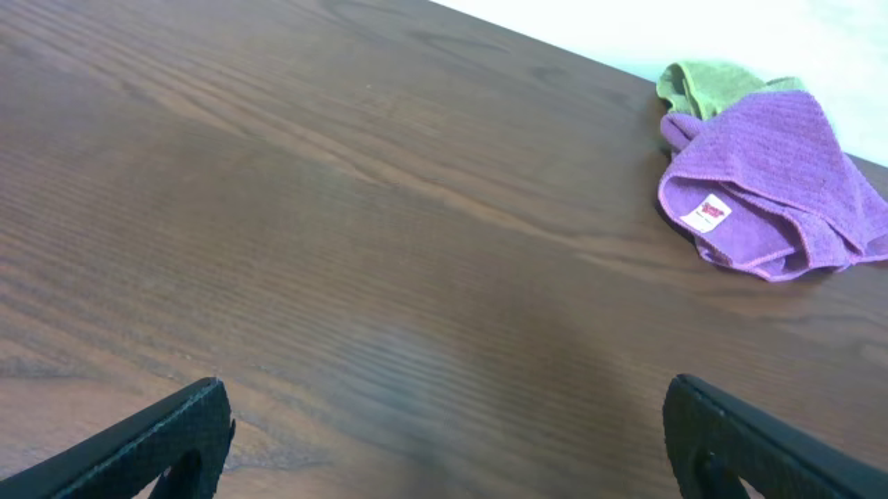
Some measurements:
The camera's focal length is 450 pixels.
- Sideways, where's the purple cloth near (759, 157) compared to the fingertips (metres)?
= right: 0.250
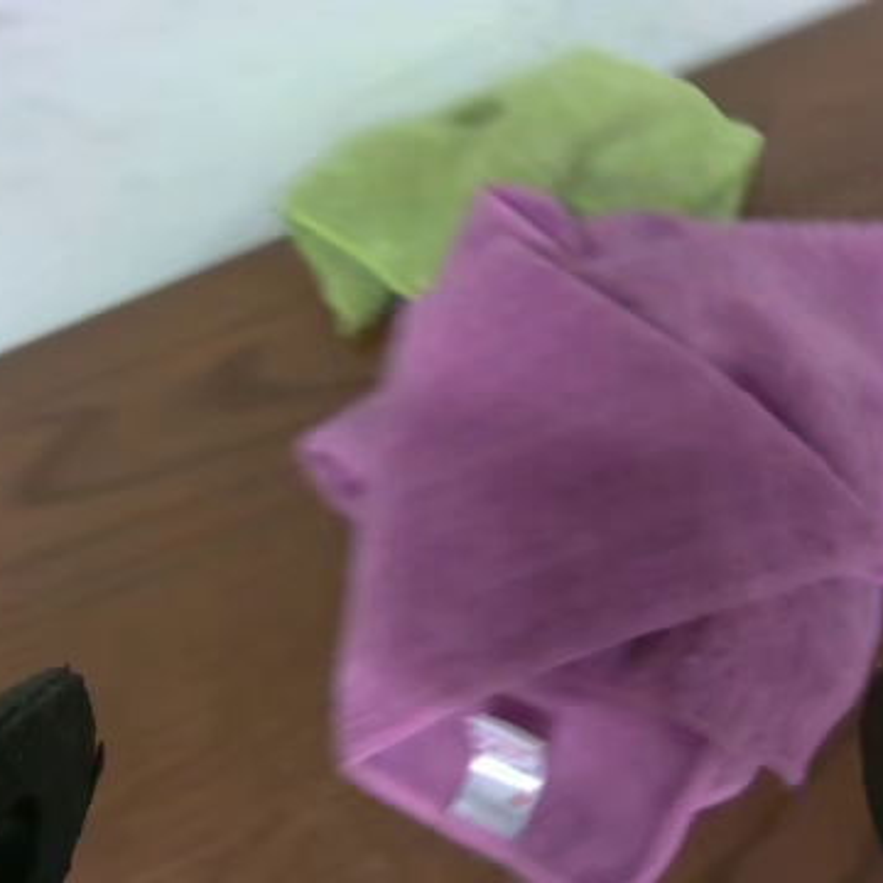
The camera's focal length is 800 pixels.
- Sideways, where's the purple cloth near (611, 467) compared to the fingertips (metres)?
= right: 0.038
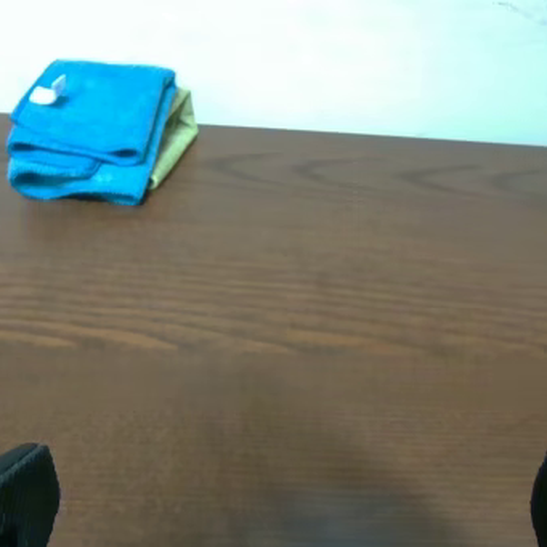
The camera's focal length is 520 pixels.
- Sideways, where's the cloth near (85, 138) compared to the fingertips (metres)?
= left: 0.172
